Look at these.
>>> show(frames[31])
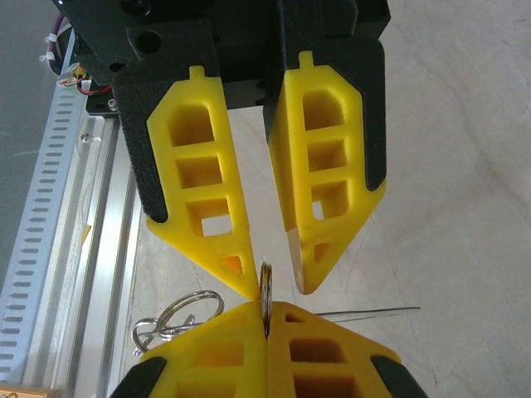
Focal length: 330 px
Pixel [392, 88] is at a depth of 38 centimeters.
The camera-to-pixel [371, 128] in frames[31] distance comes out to 9 centimeters.
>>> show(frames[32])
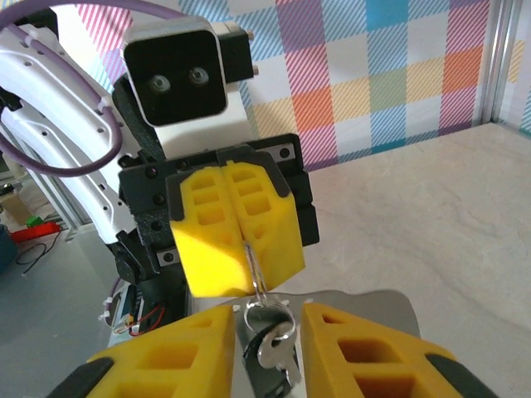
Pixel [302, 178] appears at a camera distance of 19 centimeters.
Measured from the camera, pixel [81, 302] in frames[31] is 31 centimeters away.
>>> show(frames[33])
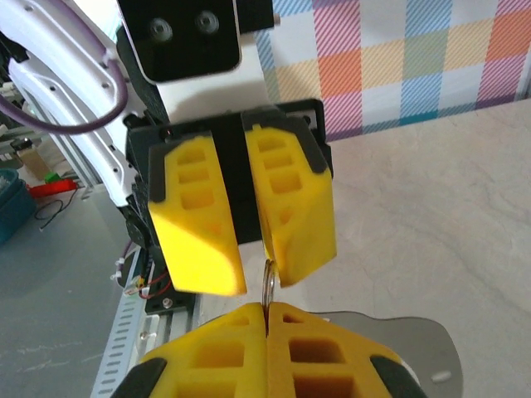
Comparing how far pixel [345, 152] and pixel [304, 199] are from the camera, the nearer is pixel [304, 199].
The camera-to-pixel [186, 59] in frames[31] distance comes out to 8 centimeters.
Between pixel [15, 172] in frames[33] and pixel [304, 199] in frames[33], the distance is 81 centimeters.
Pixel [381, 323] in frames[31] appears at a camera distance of 30 centimeters.
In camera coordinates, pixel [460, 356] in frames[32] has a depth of 35 centimeters.
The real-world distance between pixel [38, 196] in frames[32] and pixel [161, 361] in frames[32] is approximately 103 centimeters.
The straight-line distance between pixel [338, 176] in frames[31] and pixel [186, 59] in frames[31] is 5 centimeters.
